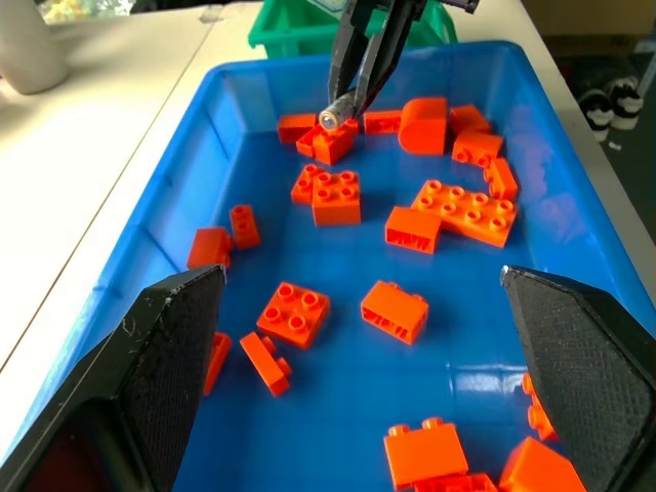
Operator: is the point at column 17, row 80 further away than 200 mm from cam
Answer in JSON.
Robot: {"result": true}
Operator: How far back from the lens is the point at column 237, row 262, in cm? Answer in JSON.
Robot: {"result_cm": 25.9}
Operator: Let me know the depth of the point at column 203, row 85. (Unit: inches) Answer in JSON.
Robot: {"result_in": 11.8}
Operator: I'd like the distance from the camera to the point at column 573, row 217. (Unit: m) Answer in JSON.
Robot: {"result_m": 0.188}
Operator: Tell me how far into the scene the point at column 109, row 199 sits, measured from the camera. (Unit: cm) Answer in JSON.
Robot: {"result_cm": 32.1}
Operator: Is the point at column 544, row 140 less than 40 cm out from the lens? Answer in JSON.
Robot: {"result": true}
